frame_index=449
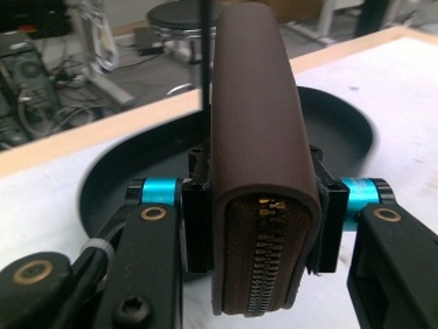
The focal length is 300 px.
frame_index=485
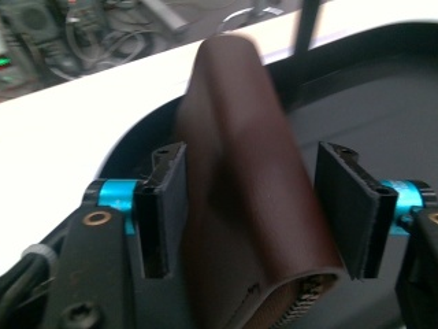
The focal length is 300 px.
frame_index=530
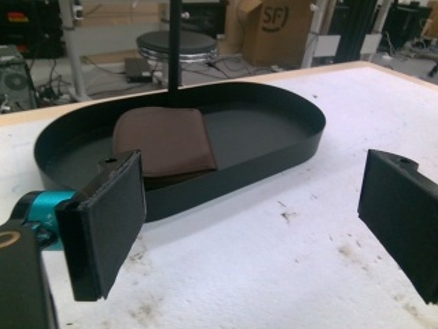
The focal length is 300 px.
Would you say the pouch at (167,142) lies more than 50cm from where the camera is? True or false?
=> False
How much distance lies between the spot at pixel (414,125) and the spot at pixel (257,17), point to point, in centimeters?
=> Looks like 236.5cm.
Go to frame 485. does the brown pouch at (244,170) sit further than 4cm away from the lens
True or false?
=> True
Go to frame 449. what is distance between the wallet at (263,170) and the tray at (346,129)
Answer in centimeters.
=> About 29.4cm.
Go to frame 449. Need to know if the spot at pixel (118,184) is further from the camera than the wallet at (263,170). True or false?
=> True
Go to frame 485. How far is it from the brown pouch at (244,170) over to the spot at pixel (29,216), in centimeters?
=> About 14.9cm apart.
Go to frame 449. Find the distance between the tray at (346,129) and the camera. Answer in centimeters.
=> Approximately 33.4cm.
